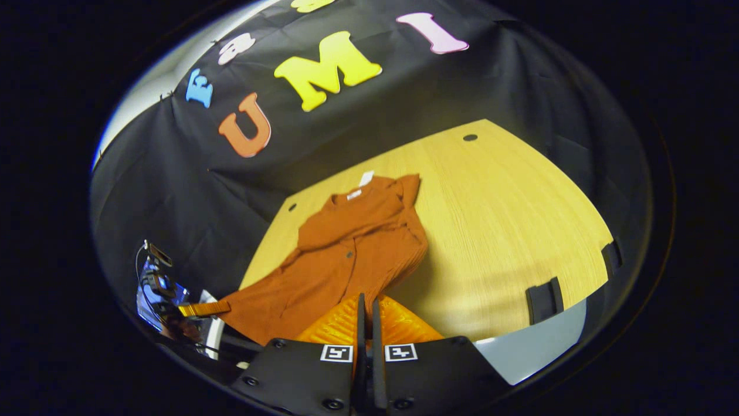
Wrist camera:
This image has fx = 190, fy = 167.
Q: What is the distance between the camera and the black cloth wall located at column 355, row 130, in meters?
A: Around 0.712 m.
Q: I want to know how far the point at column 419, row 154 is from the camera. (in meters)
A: Around 0.646 m.
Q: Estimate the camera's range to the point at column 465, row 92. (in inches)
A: Around 21.4 in.
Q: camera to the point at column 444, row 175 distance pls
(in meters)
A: Around 0.491 m.
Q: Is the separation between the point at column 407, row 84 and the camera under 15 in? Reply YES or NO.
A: NO.
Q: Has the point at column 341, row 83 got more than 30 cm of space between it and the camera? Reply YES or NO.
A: YES.
